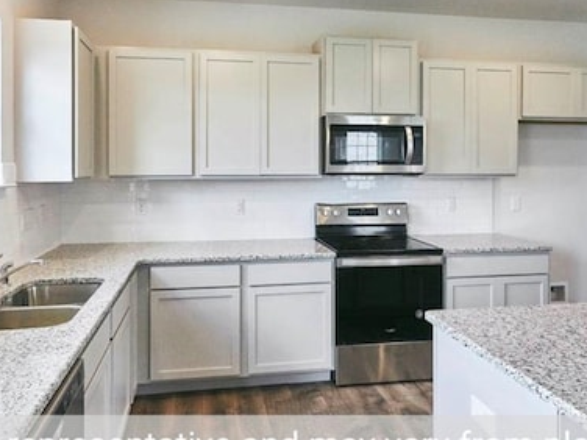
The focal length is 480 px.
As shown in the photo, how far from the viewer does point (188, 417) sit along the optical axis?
8.87ft

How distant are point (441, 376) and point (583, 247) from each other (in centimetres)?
300

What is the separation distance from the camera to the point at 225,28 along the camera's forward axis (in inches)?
133

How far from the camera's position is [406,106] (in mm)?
3279

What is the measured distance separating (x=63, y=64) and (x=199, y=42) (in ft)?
3.67

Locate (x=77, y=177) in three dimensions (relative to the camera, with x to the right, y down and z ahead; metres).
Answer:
(-1.20, -0.24, 2.59)

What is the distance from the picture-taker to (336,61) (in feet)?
10.4

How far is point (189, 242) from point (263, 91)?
46.1 inches

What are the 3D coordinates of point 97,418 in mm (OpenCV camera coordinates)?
(-718, 723, 1761)

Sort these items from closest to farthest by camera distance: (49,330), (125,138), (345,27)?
(49,330), (125,138), (345,27)

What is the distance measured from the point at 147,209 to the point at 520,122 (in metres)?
2.91

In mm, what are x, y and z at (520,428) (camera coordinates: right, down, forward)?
(563, 516, 1240)

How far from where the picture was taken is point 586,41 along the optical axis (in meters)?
3.89

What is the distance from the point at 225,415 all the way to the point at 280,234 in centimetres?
131

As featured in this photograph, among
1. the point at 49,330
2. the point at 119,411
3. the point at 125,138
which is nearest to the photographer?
the point at 49,330

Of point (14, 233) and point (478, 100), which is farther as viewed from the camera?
point (478, 100)

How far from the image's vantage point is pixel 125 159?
9.80ft

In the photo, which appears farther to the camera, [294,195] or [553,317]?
[294,195]

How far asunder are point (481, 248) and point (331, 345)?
1168mm

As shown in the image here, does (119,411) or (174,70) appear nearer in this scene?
(119,411)

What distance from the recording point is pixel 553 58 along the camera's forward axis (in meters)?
3.85

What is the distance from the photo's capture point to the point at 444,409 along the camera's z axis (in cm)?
161

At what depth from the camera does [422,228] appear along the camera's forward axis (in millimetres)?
3750
